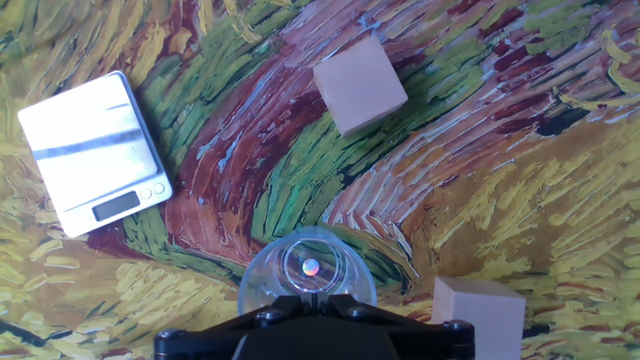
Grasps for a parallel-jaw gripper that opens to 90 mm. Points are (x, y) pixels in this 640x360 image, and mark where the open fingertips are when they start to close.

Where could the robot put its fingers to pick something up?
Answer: [[316, 111], [398, 69]]

